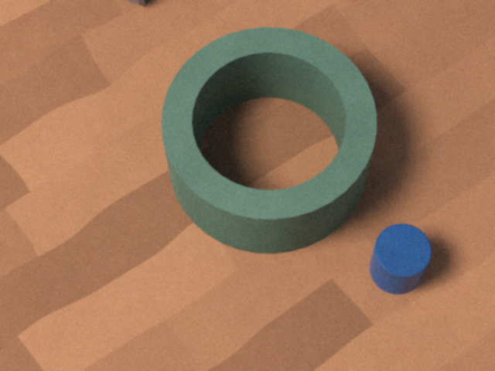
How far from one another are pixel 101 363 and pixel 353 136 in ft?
0.548

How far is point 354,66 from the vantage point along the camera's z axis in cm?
53.1

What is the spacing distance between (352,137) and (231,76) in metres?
0.075

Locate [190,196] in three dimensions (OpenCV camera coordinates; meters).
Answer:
(-0.028, 0.005, 0.515)

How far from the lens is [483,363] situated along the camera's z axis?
518mm

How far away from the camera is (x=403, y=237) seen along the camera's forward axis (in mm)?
513

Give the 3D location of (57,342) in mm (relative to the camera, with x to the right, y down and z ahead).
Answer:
(-94, 78, 525)

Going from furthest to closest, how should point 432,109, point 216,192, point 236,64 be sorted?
point 432,109
point 236,64
point 216,192

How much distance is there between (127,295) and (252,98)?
5.07 inches

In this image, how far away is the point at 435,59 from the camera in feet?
1.925

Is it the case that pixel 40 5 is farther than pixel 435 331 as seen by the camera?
Yes

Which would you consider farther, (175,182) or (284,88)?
(284,88)

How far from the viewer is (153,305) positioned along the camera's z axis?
0.532 meters

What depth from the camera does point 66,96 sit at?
0.581 metres

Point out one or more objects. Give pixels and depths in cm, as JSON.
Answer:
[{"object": "cylinder", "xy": [400, 258], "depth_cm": 50.9}]

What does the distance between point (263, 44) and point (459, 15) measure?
130 mm

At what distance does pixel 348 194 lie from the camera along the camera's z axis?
0.513 metres

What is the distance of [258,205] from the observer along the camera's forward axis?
0.501 metres
